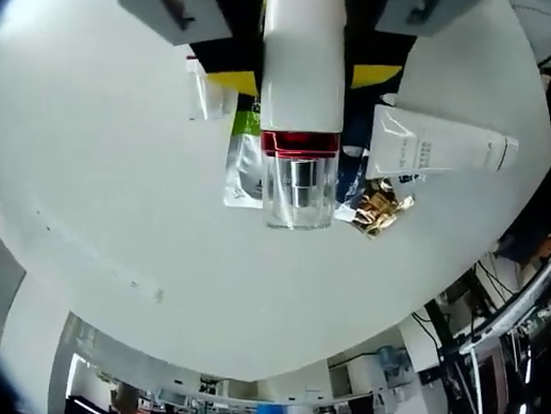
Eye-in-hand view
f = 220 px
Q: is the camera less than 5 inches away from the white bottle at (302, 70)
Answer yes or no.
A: Yes
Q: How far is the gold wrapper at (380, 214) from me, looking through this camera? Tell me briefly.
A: Estimated at 7.9 inches.
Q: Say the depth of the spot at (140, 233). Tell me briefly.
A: 8.7 inches from the camera.
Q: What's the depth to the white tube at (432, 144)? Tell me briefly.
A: Looks like 5.5 inches.
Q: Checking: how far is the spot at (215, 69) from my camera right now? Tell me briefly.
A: Roughly 3.1 inches.
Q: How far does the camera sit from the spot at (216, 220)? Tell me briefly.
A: I'd estimate 8.1 inches.
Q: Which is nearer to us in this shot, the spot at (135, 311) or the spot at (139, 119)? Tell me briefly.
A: It looks like the spot at (139, 119) is nearer.
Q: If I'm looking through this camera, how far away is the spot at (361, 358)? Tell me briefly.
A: It's roughly 101.2 inches from the lens.
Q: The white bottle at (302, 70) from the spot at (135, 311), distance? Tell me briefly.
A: ~18.8 inches
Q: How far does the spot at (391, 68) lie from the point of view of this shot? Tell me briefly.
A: Estimated at 2.8 inches.
